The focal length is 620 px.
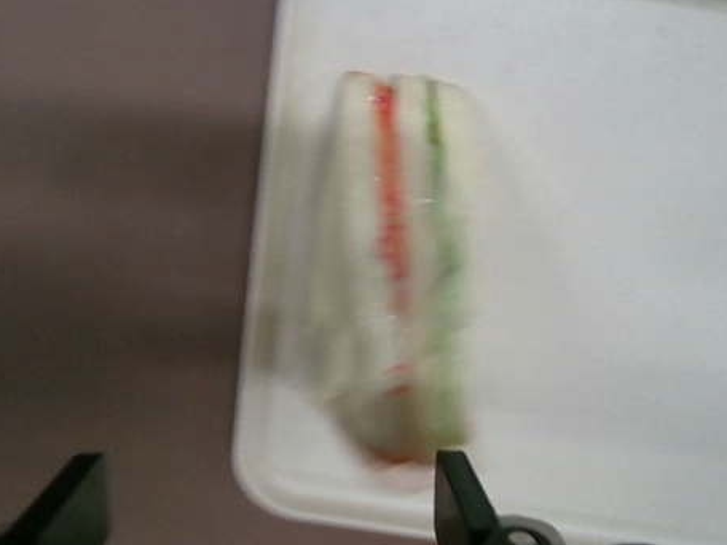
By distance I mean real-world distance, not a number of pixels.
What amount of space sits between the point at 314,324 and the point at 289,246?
36 mm

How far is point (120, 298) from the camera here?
289 mm

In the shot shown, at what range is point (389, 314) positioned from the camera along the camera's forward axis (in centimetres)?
23.6

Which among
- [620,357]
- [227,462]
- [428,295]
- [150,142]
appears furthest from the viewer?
[227,462]

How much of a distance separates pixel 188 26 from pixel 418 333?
0.512ft

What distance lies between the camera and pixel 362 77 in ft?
0.828

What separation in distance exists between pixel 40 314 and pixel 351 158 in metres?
0.169

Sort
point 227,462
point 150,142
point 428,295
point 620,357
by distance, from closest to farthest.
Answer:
point 428,295 → point 150,142 → point 620,357 → point 227,462

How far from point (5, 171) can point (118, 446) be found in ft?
0.475

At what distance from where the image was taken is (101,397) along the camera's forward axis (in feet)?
1.000

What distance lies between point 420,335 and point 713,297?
0.144 metres

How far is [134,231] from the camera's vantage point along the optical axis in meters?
0.278

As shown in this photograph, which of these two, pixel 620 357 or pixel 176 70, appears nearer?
pixel 176 70

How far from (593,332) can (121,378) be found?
0.741 feet

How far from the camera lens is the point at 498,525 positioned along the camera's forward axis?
0.118 meters

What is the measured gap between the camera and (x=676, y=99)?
25.5 cm

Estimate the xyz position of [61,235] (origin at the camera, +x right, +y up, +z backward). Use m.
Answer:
(-0.138, 0.017, -0.279)

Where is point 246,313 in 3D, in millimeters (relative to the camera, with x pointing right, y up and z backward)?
(-55, -19, -289)

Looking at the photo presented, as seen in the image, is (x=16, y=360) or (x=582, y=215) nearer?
(x=582, y=215)

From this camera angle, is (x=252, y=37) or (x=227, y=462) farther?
(x=227, y=462)

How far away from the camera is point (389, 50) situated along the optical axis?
0.251 metres

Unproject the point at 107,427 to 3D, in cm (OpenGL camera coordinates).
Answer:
(-12.9, -7.8, -31.0)

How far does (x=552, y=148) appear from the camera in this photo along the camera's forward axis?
0.859ft
